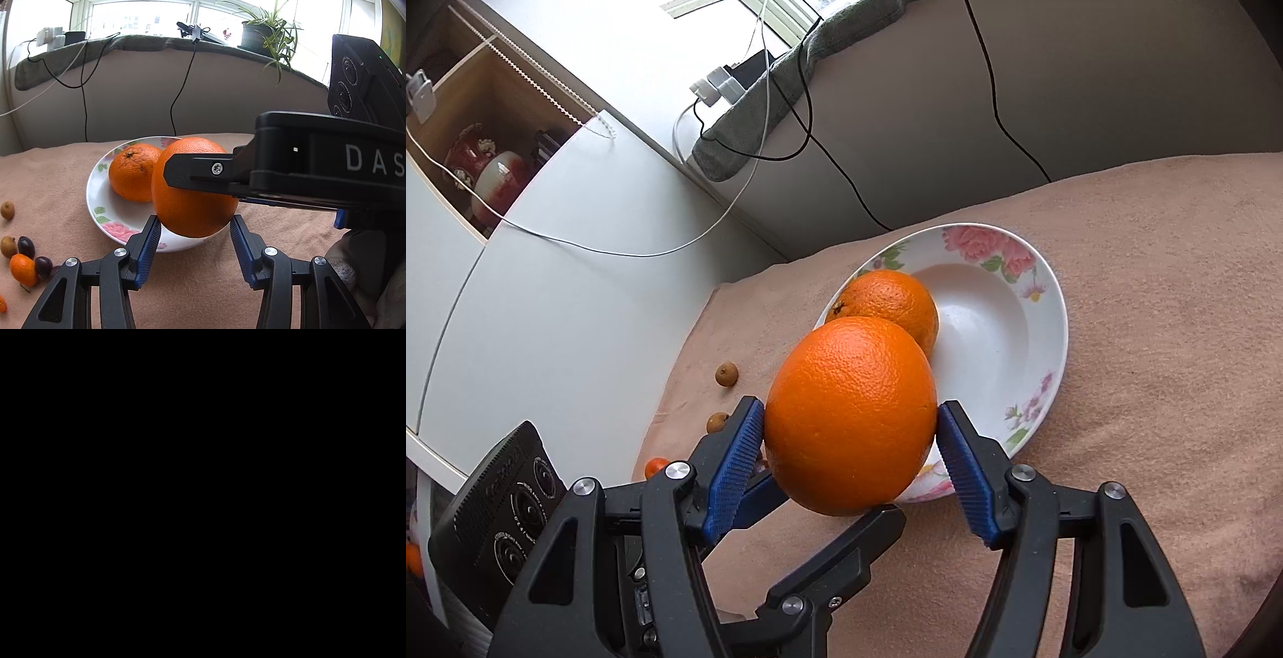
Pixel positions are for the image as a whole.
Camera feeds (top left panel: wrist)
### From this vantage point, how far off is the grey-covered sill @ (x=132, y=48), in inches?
11.7 in

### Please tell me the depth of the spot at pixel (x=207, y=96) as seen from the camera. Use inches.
17.2 in

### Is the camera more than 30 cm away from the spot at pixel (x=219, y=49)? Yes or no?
Yes

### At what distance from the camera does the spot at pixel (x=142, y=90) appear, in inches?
14.5 in

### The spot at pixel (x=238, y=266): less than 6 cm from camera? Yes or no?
No

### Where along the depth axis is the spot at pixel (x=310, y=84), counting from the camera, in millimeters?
515 mm

